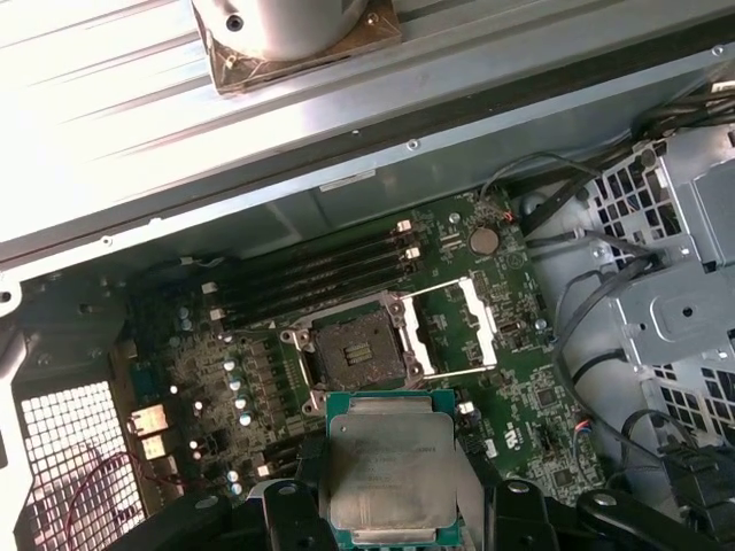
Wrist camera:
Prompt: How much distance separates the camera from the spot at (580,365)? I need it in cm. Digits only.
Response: 34.2

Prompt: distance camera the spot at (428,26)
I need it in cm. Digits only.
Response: 37.5

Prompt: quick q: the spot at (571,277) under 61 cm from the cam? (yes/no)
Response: yes

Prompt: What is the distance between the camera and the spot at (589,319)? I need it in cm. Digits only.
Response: 34.6

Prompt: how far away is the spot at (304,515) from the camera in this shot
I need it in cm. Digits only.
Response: 9.6

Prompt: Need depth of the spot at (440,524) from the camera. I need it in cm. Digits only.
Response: 15.5

